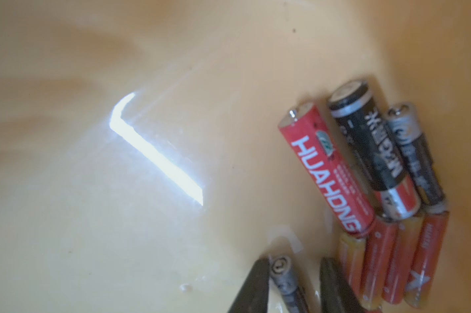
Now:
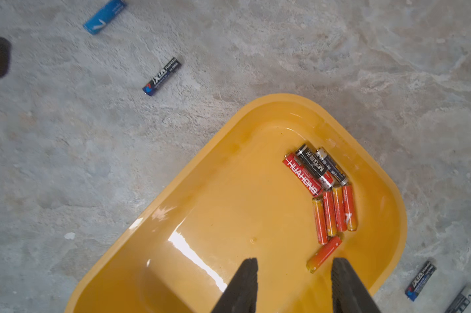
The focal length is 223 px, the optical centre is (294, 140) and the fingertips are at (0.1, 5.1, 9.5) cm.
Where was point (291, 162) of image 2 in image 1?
[304, 143]
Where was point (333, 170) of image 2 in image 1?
[424, 176]
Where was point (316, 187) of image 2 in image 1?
[360, 218]
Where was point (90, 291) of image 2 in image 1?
out of view
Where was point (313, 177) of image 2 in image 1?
[361, 192]
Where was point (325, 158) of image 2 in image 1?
[415, 141]
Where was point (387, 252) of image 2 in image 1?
out of view
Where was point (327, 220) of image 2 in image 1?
[368, 279]
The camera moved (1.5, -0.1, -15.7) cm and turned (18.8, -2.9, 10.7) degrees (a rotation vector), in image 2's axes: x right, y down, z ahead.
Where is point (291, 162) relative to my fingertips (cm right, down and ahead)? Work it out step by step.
Match in image 1: (304, 143)
Lens distortion: small
With the camera's turn undone = (304, 143) rotated by (-18.8, 2.9, -10.7) degrees = (324, 216)
Shift in y = 216 − 162 = 54 px
Pixels from centre = 216 − 140 = 76 px
Depth = (focal length × move down − pixels from centre × move ahead) / shift = (223 × (-0.1) − 76 × (-15.7)) / 54 = (-22.3 − (-1193.2)) / 54 = 1170.9 / 54 = 21.7 cm
Right of the camera = (x − centre x) × depth / focal length = (291 − 294) × 21.7 / 223 = -0.3 cm
Down from the camera = (y − centre y) × depth / focal length = (162 − 140) × 21.7 / 223 = 2.1 cm
Offset = (right, down, depth) − fingertips = (-0.3, 2.1, 21.7) − (0.1, 5.1, 9.5) = (-0.4, -3.0, 12.2) cm
Between the fingers? no
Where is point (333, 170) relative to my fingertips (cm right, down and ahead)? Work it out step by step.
Match in image 1: (424, 176)
Lens distortion: small
With the camera's turn undone = (424, 176) rotated by (-18.8, 2.9, -10.7) degrees = (466, 230)
Shift in x = 466 − 333 = 133 px
Pixels from centre = 466 − 294 = 172 px
Depth = (focal length × move right − pixels from centre × move ahead) / shift = (223 × 1.5 − 172 × (-15.7)) / 133 = (334.5 − (-2700.4)) / 133 = 3034.9 / 133 = 22.8 cm
Right of the camera ≈ 4.0 cm
Down from the camera ≈ 2.9 cm
Offset = (right, down, depth) − fingertips = (4.0, 2.9, 22.8) − (0.1, 5.1, 9.5) = (3.9, -2.2, 13.3) cm
Between the fingers? no
